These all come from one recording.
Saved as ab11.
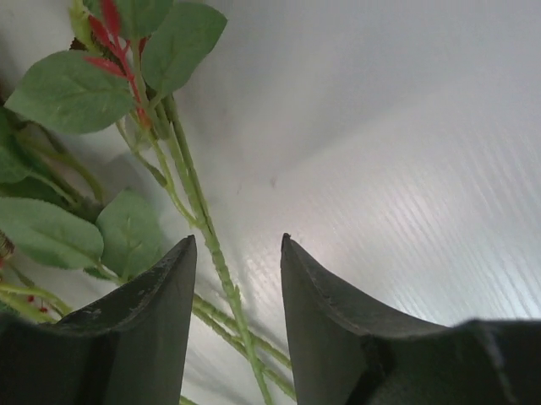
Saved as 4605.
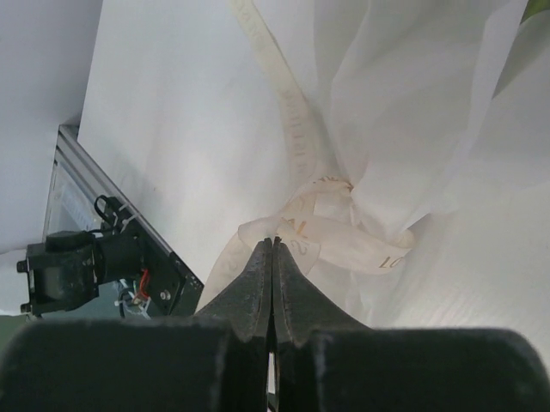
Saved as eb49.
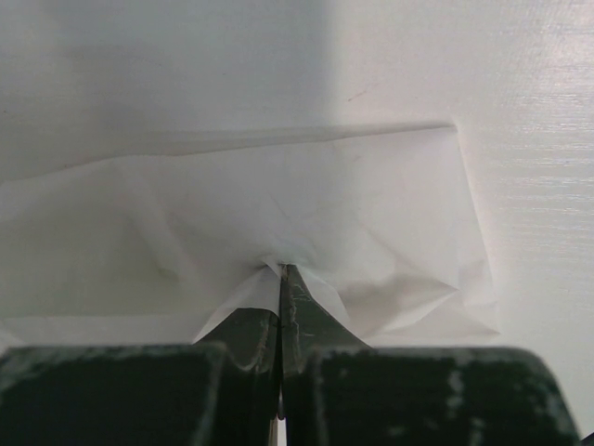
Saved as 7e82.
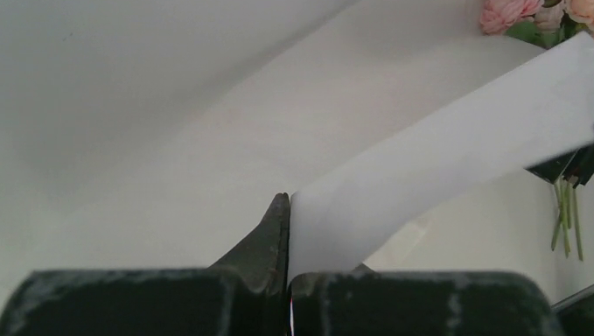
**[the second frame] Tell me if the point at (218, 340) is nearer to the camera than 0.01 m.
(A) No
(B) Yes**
A

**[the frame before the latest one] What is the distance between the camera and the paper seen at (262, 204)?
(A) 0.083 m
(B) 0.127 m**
B

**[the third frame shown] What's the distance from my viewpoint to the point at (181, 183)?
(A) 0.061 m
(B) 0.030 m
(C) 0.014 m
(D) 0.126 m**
D

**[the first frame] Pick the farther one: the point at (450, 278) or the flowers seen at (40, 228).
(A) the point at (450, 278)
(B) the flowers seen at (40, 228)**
A

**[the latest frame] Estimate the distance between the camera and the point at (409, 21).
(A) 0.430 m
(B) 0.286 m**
A

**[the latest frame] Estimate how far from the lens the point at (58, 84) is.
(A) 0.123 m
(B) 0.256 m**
B

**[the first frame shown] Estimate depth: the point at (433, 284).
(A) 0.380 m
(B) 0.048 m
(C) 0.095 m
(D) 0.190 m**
D

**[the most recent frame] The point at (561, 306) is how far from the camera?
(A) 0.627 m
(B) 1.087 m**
A

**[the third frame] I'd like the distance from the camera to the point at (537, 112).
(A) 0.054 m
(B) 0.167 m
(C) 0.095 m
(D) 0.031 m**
C

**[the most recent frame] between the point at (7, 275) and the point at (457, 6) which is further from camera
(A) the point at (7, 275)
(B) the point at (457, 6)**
B

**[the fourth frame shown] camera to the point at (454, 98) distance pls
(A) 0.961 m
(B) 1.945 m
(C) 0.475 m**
C

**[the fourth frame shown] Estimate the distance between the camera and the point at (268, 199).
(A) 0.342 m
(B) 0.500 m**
A

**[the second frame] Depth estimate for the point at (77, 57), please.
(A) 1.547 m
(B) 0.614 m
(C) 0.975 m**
B

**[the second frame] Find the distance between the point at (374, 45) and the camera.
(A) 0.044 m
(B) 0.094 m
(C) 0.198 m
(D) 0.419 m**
C

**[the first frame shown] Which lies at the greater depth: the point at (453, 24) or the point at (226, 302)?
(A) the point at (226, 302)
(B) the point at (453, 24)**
A

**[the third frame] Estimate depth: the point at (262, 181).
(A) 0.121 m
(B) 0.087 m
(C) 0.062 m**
A

